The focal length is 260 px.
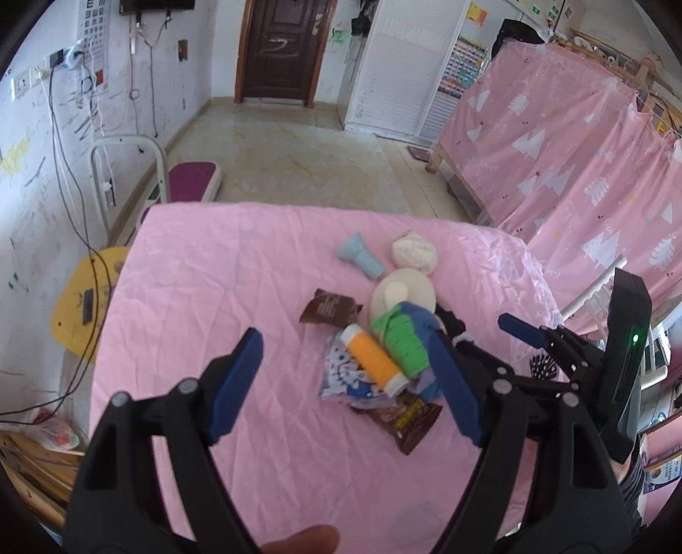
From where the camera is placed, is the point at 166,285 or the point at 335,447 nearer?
the point at 335,447

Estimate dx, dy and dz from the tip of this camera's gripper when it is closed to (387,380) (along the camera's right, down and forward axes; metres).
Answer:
(0.027, 0.034, 0.021)

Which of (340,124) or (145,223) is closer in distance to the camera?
(145,223)

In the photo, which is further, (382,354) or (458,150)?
(458,150)

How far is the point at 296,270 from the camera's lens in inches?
9.92

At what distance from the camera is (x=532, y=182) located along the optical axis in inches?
45.42

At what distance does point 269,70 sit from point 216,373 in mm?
3027

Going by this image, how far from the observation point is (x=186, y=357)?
0.568 ft

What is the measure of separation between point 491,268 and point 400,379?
0.245 metres

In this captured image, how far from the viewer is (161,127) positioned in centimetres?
128.3

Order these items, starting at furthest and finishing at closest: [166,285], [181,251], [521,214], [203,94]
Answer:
[203,94] → [521,214] → [181,251] → [166,285]

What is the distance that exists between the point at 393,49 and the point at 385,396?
8.165 feet

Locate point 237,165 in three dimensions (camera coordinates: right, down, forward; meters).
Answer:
(-0.726, -0.700, 1.575)

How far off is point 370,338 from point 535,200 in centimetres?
147.8

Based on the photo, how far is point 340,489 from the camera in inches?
5.48

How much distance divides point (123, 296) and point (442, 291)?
33.4cm

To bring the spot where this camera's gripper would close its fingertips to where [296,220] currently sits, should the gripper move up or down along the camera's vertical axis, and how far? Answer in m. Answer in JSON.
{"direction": "up", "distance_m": 0.090}

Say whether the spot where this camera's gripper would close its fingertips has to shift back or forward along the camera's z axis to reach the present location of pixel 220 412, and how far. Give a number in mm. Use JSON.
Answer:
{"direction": "back", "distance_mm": 66}

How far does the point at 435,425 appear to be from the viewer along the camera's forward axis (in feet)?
0.602

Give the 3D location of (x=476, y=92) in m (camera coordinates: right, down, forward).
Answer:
(0.986, -1.318, 1.449)

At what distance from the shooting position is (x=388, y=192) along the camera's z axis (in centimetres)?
173.9

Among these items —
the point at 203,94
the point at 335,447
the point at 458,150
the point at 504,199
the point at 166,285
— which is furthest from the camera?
the point at 203,94

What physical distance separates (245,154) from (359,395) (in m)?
1.904

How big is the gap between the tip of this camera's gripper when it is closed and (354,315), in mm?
79

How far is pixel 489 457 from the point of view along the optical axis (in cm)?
4.4

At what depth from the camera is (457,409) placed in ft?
0.244

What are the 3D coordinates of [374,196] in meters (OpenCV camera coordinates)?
(0.196, -0.480, 1.680)
